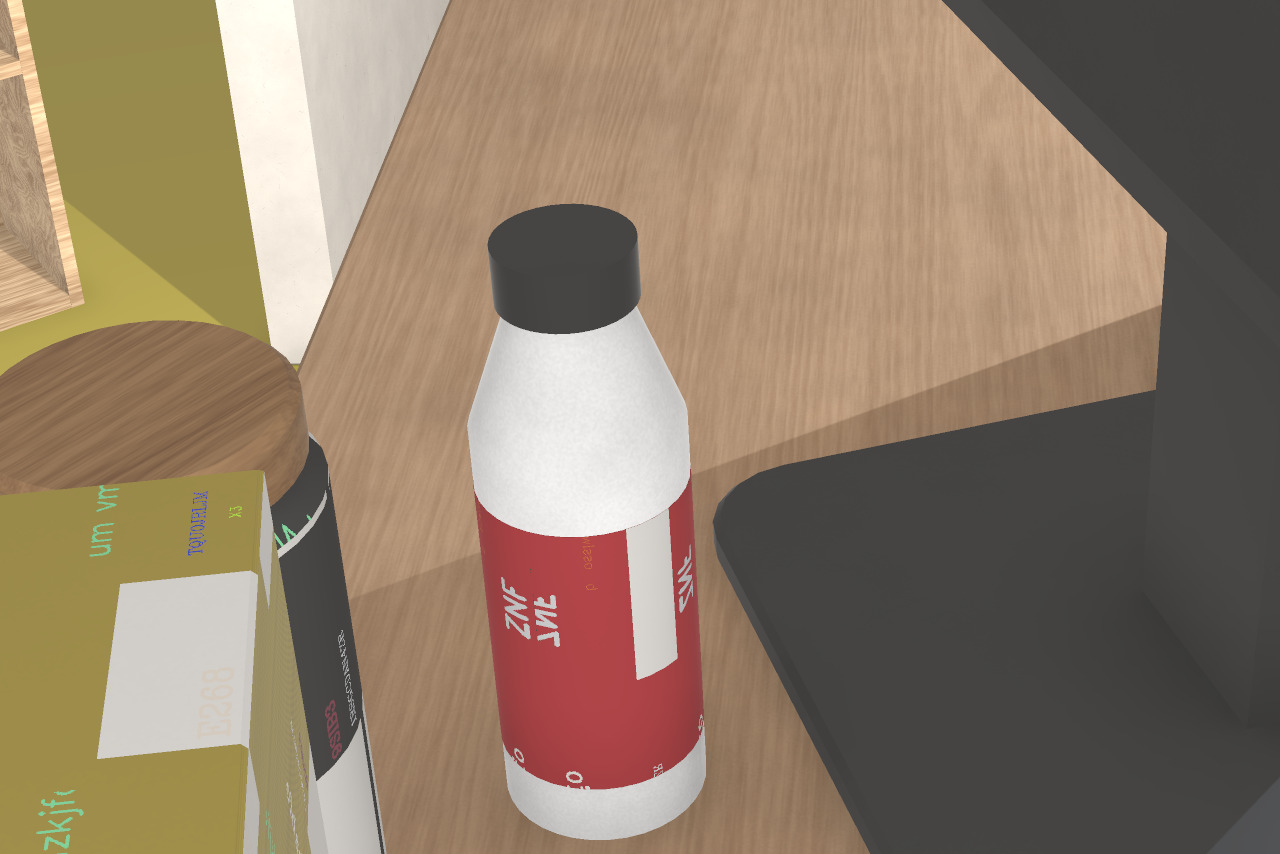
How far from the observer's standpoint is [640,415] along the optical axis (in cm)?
49.4

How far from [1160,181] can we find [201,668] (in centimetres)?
29.5

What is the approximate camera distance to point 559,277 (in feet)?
1.561

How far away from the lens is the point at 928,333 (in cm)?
71.8

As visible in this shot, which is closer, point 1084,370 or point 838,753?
point 838,753

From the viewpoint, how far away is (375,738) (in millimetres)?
579

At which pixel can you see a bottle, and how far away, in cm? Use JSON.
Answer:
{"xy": [586, 533], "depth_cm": 50.0}

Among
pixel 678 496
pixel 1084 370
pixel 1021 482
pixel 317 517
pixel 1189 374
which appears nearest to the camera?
pixel 317 517

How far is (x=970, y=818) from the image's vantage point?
0.530 meters

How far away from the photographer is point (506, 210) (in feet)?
2.614

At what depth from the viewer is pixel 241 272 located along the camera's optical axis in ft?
8.452

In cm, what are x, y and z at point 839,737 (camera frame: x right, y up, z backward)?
(4.5, -7.0, -55.5)

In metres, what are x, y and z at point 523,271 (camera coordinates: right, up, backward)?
(-0.023, 0.030, -0.478)

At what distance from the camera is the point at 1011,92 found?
849 mm

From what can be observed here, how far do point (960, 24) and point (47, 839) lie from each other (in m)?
0.691

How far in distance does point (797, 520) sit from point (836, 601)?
35 mm

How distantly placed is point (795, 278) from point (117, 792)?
19.82 inches

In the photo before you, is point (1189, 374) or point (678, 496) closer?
point (678, 496)
